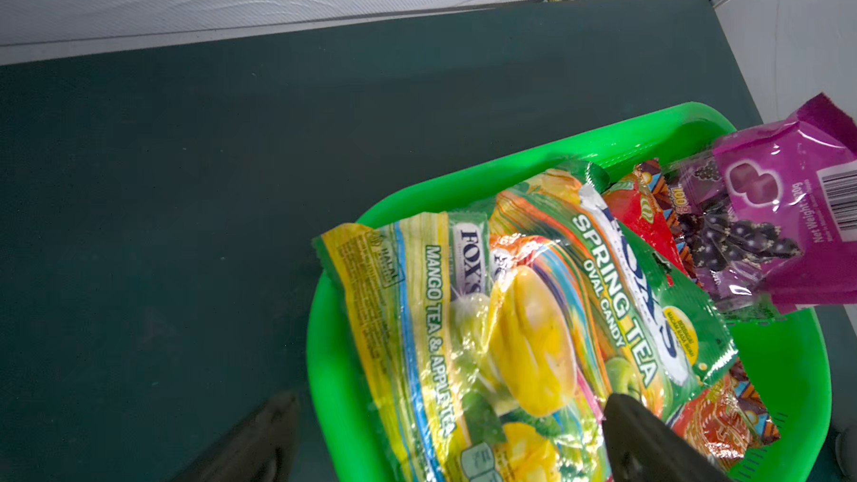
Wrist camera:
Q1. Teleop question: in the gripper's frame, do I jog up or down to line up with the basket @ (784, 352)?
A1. down

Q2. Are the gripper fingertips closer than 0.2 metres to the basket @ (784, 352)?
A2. no

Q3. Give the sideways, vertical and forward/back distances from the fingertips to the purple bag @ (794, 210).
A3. right by 0.230 metres, up by 0.004 metres, forward by 0.135 metres

